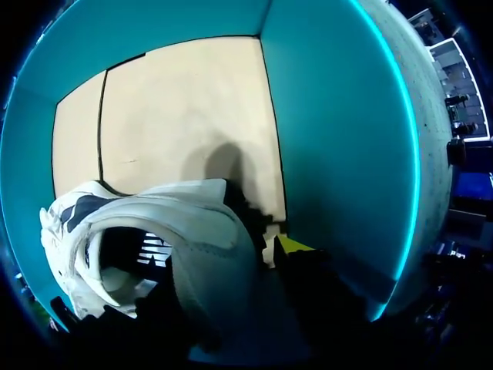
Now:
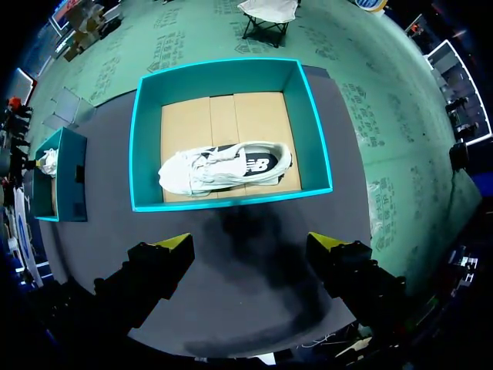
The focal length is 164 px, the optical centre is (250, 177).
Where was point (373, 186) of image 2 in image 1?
hidden
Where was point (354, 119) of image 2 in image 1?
hidden
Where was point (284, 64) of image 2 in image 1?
out of view
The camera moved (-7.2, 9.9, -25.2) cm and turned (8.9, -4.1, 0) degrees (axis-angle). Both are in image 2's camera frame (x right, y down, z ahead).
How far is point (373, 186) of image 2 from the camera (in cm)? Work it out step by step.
Match in image 1: hidden, so can't triangulate
Depth by eye ≈ 126.7 cm
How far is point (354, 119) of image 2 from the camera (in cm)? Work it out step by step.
Match in image 1: hidden, so can't triangulate
Depth by eye ≈ 134.4 cm
